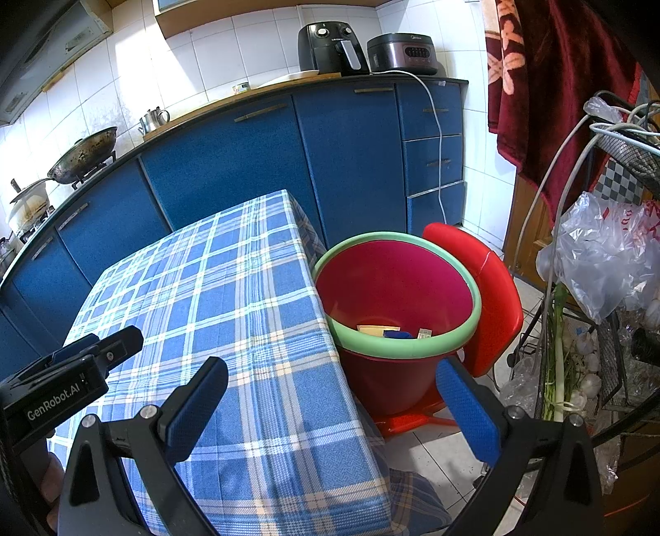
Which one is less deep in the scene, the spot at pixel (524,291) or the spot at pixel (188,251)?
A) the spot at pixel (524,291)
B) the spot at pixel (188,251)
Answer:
B)
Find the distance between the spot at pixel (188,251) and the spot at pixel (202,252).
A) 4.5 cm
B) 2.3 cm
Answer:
A)
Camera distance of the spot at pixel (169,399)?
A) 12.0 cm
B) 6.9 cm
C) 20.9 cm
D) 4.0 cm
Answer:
B)
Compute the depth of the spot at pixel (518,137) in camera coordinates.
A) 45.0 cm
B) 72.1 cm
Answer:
A)
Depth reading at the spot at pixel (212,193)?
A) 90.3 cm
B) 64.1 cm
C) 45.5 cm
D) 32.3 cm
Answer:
B)
